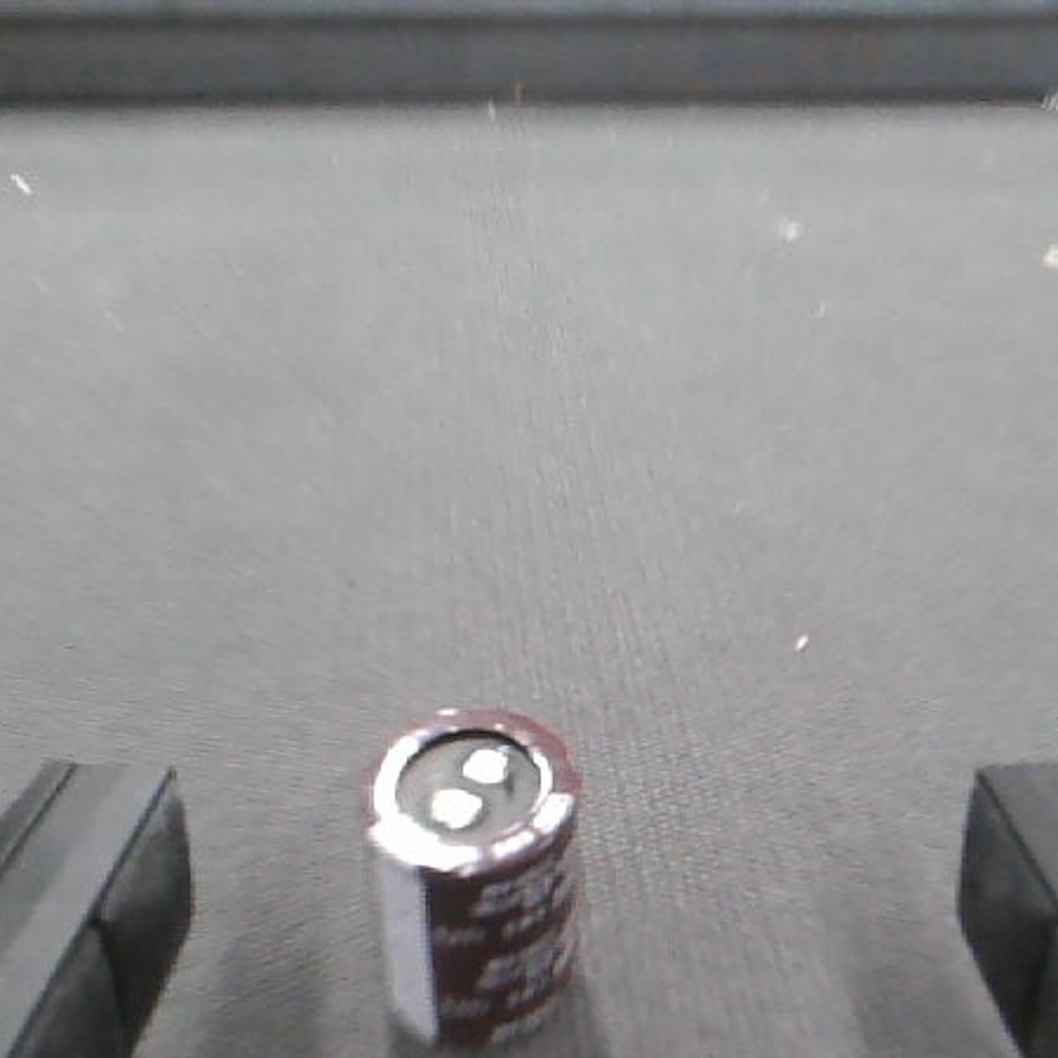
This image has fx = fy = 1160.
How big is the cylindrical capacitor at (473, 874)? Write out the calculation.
Real size ≈ 4.9 cm
Endpoints: (473, 711), (473, 1049)
Size in pixels = 1049 − 711 = 338 px
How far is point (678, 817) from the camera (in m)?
0.213
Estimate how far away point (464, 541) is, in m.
0.277
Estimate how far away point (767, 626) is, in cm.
25.9
